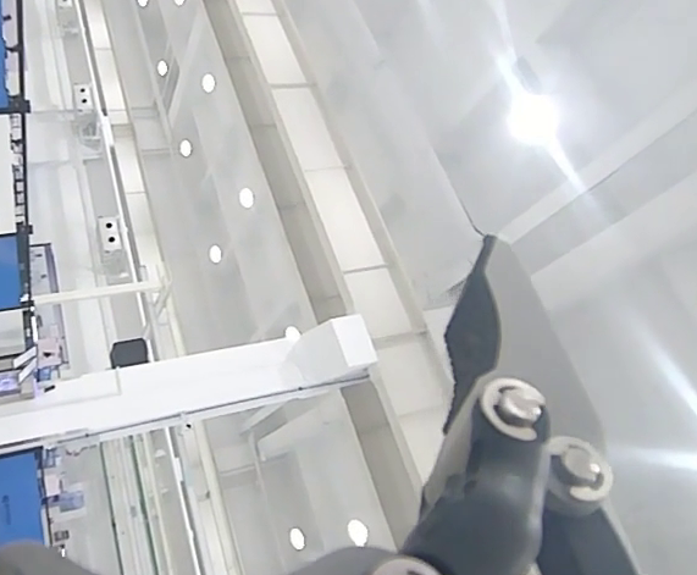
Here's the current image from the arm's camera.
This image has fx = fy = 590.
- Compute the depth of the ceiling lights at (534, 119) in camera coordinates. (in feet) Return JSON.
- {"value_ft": 16.1}
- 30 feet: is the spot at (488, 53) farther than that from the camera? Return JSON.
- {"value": false}
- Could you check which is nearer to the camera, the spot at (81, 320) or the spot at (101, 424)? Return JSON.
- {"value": "spot at (101, 424)"}
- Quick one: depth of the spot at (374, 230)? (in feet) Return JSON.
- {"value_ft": 20.7}
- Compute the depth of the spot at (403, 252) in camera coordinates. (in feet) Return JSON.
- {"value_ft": 20.4}
